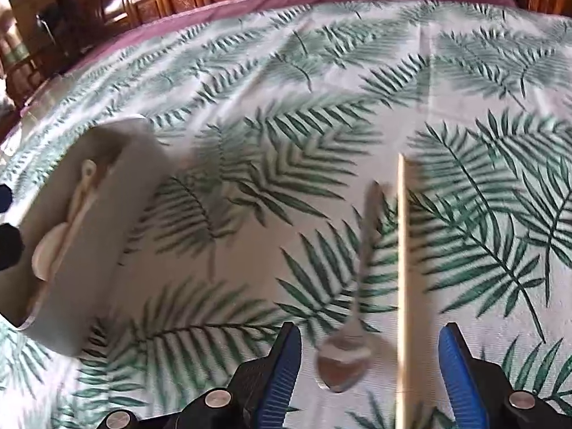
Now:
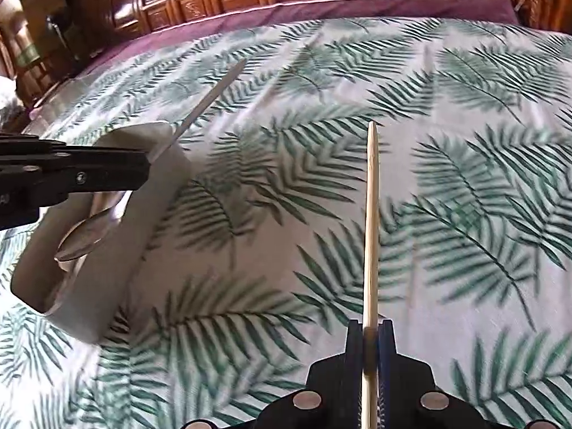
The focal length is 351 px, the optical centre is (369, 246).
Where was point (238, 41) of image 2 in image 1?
[225, 29]
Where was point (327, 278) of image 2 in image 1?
[313, 286]
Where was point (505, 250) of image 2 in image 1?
[511, 251]
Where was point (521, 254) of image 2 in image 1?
[529, 255]
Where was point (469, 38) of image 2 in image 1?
[467, 22]
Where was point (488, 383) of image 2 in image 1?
hidden
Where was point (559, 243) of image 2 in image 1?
[570, 243]
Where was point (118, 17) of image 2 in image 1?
[107, 11]
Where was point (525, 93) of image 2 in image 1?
[528, 78]
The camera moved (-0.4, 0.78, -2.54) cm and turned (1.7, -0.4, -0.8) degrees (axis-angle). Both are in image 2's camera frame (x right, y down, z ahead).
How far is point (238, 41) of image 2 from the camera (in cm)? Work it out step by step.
Match in image 1: (225, 29)
Lens distortion: too large to triangulate
Estimated depth ≈ 51.9 cm
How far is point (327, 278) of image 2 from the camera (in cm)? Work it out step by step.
Match in image 1: (313, 286)
Lens distortion: small
Without the rotation = (313, 286) rotated by (-1.7, 0.4, 0.8) degrees = (315, 296)
Parallax in y = 296 − 278 = 18 px
Pixels from centre = 296 − 246 = 50 px
Depth = (focal length × move down − pixels from centre × move ahead) / parallax = (351 × 0.78 − 50 × (-2.54)) / 18 = (273.78 − (-127)) / 18 = 400.78 / 18 = 22.3 cm
